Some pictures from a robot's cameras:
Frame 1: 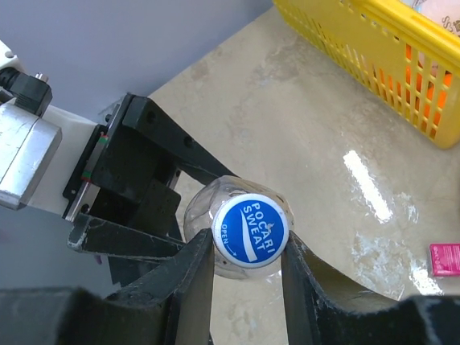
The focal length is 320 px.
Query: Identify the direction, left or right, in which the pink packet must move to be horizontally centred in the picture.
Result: Left.
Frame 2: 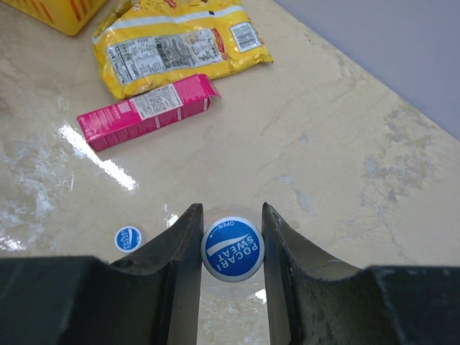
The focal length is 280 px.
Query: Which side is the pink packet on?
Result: Left.
